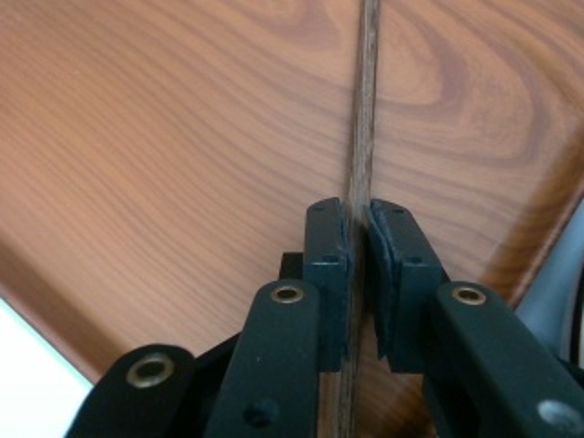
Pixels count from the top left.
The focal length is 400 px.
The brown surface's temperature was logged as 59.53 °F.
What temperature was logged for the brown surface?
59.53 °F
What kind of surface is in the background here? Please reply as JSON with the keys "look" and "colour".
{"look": "wood grain", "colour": "brown"}
How far does the camera sit from the spot seen at (365, 110)?
~12.6cm.
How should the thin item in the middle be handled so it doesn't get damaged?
Grip it gently but firmly, and avoid bending it sideways so it doesn't snap.
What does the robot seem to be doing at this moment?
Gripping a thin stick
